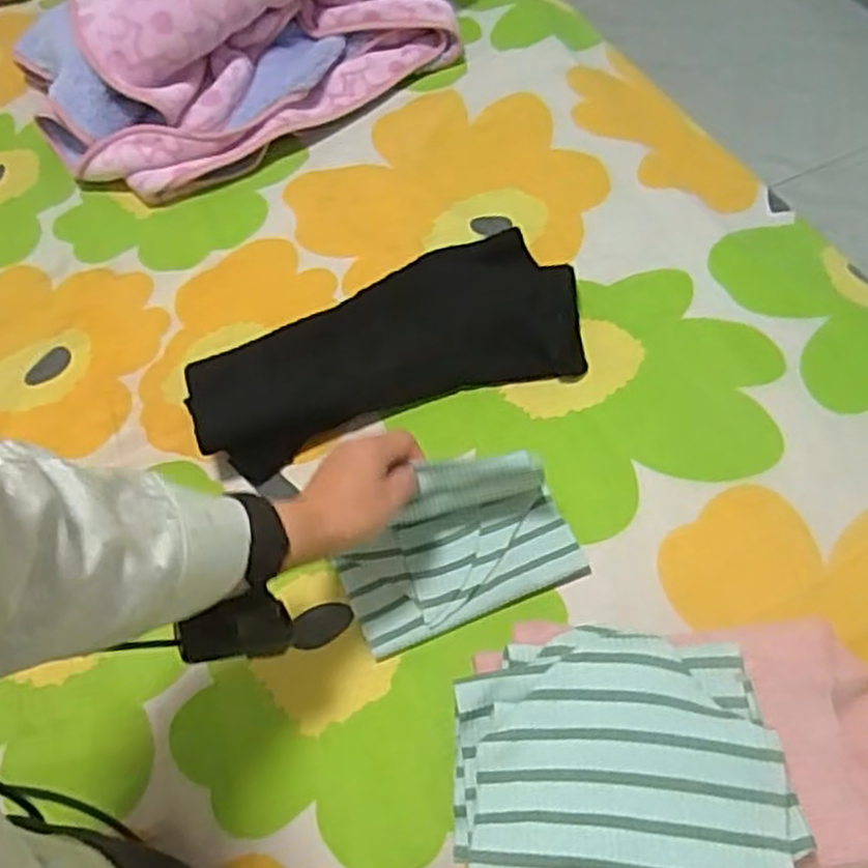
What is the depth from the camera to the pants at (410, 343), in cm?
74.9
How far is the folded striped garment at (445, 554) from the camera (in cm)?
61.7
